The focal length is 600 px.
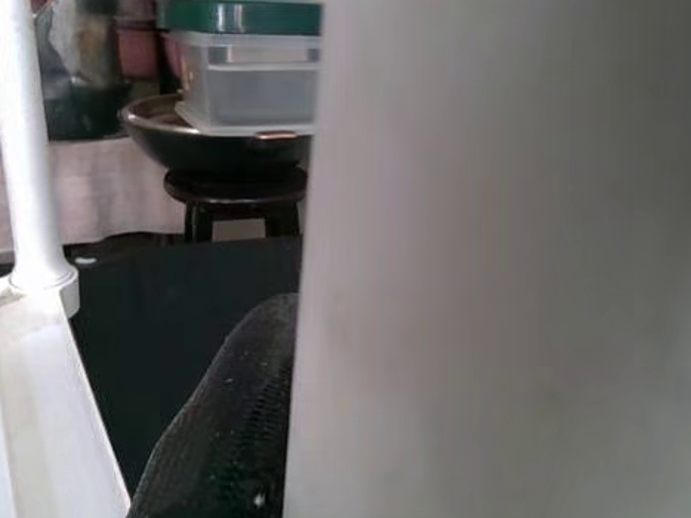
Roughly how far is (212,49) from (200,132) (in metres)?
0.12

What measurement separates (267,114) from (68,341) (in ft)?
1.94

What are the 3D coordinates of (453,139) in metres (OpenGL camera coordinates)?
(0.009, 0.010, -0.049)

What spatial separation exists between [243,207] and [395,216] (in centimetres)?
94.5

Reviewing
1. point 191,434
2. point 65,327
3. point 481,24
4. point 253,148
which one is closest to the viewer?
point 481,24

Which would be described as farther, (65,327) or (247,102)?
(247,102)

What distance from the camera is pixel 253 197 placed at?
3.160 feet

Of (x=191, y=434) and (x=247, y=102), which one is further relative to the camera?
(x=247, y=102)

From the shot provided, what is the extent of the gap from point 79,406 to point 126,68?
0.96 meters

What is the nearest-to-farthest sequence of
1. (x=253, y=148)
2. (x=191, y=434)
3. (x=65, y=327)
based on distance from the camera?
(x=191, y=434) < (x=65, y=327) < (x=253, y=148)

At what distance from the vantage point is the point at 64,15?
102.6cm

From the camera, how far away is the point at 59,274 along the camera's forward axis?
0.47 m

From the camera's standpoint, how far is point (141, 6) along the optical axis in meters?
1.13

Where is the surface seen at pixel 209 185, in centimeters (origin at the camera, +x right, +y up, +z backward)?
(-21.8, 11.8, -96.6)

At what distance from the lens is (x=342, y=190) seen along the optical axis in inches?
2.22

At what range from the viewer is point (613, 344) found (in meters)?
0.05

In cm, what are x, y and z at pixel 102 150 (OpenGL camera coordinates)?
(-45.6, 20.5, -112.7)

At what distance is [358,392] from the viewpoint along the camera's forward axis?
2.38 inches

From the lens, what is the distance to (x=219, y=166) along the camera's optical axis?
0.93 metres

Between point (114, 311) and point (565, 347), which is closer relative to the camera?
point (565, 347)

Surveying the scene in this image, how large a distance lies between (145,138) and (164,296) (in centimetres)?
43.9

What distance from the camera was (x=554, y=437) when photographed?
0.06m
